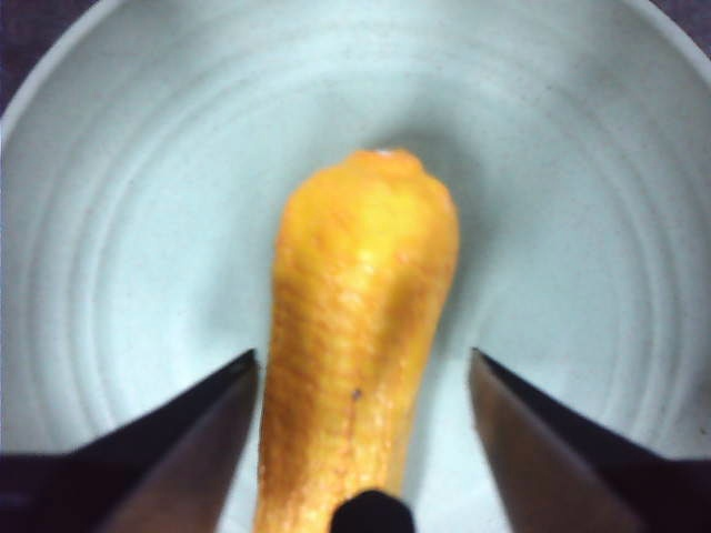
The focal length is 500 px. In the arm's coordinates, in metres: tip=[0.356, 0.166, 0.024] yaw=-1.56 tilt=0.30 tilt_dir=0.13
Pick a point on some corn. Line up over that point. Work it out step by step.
Corn: pixel (362, 345)
Going straight down, the gripper lands at: (364, 361)
Error right in the image ≈ 0.001 m
Error up in the image ≈ 0.011 m
Image right, in the arm's axes = (cos(yaw), sin(yaw)) = (cos(-1.56), sin(-1.56)) = (0.011, -1.000)
Image up, in the arm's axes = (-sin(yaw), cos(yaw)) = (1.000, 0.011)
Move = error right × image right + error up × image up = 0.001 × (0.011, -1.000) + 0.011 × (1.000, 0.011) = (0.011, -0.001) m
Target = tip + move = (0.356, 0.166) + (0.011, -0.001) = (0.367, 0.165) m
Length of the move = √(0.011² + (-0.001)²) = 0.011 m
Lined up before the move (within 0.02 m)? 0.011 < 0.02, so yes
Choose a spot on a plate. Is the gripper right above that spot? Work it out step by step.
Plate: pixel (111, 222)
Going straight down, the gripper lands at: (364, 361)
Error right in the image ≈ -0.069 m
Error up in the image ≈ 0.036 m
Image right, in the arm's axes = (cos(yaw), sin(yaw)) = (cos(-1.56), sin(-1.56)) = (0.011, -1.000)
Image up, in the arm's axes = (-sin(yaw), cos(yaw)) = (1.000, 0.011)
Move = error right × image right + error up × image up = -0.069 × (0.011, -1.000) + 0.036 × (1.000, 0.011) = (0.035, 0.069) m
Target = tip + move = (0.356, 0.166) + (0.035, 0.069) = (0.391, 0.235) m
Length of the move = √(0.035² + 0.069²) = 0.077 m
Lined up (within 0.02 m)? 0.077 ≥ 0.02, so no
